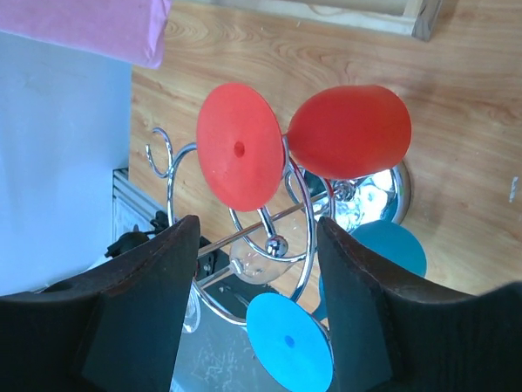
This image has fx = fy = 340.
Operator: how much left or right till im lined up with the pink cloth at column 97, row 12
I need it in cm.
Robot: 16.2 centimeters to the left
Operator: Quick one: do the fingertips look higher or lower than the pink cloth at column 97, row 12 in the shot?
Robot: lower
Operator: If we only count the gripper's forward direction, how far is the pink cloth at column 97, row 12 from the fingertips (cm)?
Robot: approx. 25.0 centimeters
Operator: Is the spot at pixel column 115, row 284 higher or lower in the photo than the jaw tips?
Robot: lower
